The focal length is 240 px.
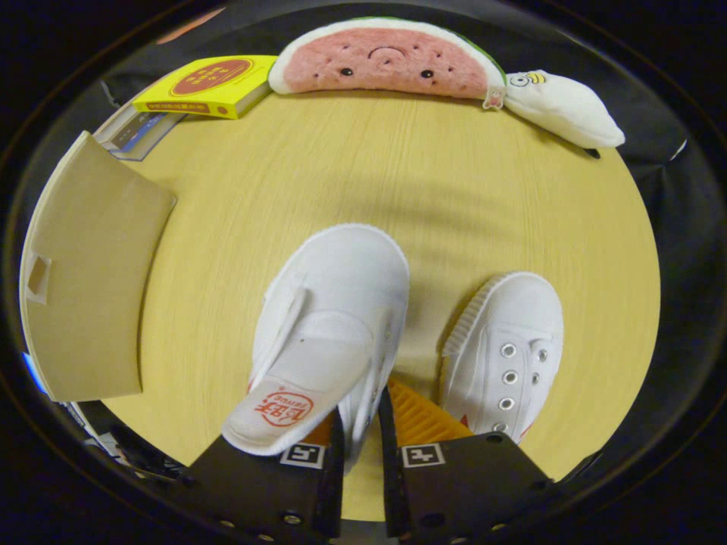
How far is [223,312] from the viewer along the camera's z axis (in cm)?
16.9

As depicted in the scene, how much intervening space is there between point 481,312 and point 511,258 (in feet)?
0.246

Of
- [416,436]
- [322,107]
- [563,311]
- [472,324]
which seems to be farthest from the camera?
[322,107]

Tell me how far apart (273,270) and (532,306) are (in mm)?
185

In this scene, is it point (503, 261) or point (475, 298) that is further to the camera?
point (503, 261)

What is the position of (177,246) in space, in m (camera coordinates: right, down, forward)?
(-0.183, -0.031, 0.187)

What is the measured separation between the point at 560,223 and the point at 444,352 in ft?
0.612

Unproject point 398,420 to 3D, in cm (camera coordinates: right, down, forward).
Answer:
(1.6, 7.9, 9.2)

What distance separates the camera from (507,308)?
5.11 inches

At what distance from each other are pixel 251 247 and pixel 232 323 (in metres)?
0.071

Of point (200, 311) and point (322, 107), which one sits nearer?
point (200, 311)

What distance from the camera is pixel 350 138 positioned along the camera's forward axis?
0.687 feet

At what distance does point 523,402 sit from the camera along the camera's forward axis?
0.101 metres

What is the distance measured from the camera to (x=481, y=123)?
0.695ft

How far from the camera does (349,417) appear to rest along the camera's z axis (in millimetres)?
96

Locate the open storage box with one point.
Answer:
[88, 280]

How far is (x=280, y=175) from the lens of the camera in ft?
0.661

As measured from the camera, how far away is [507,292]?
134 millimetres

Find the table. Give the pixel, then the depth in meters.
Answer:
(410,174), 0.195 meters
